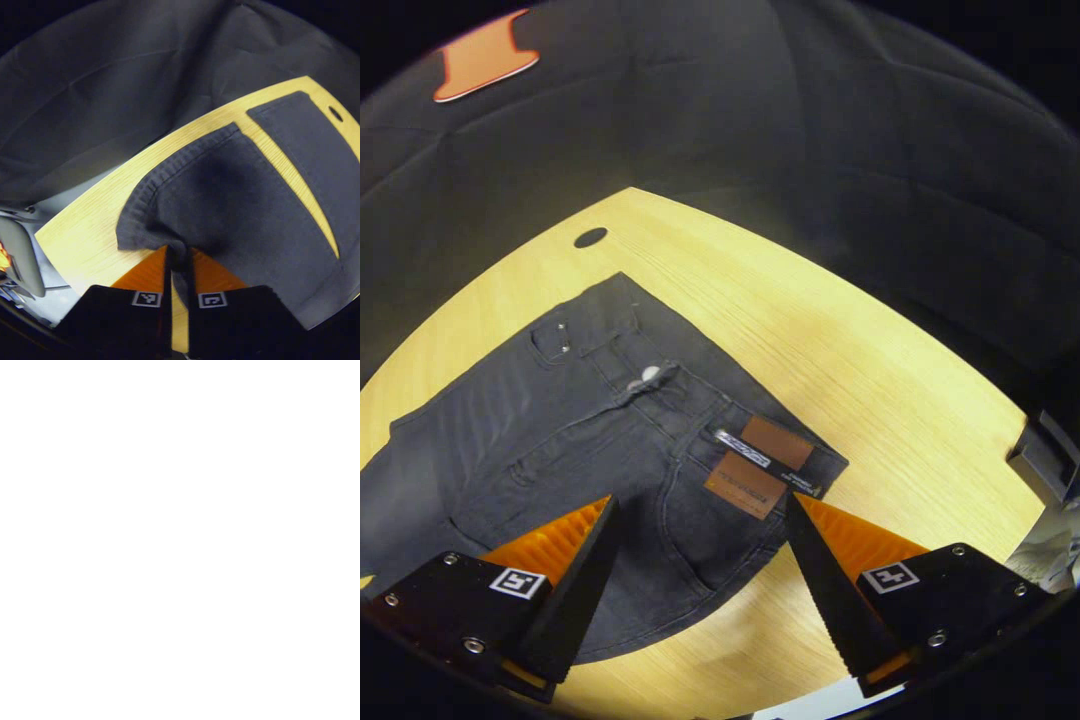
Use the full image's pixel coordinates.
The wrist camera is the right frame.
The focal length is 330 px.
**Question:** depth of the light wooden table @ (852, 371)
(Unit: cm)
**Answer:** Roughly 23.7 cm.

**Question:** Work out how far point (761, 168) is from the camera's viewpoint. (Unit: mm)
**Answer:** Somewhere near 542 mm.

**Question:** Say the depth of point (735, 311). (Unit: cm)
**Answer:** I'd estimate 28.8 cm.

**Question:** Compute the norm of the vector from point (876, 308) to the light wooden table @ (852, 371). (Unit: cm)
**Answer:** Straight line: 8.3 cm.

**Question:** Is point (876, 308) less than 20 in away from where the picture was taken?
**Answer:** Yes.

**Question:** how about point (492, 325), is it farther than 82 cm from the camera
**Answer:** No.

